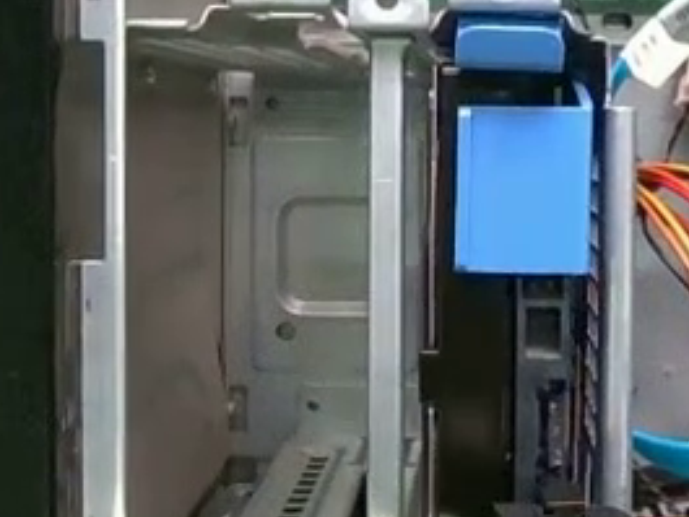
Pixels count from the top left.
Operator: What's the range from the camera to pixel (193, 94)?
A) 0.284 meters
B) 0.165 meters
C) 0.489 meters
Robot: A
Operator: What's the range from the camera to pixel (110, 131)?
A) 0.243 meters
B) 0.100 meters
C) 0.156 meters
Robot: C
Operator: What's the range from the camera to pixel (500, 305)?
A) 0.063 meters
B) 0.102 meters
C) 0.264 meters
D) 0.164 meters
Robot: D
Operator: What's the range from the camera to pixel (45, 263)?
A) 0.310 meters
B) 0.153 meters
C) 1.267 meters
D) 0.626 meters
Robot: B
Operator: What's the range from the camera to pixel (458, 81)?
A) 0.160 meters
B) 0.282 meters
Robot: A
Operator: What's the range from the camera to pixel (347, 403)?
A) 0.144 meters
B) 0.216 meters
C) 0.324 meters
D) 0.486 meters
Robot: C
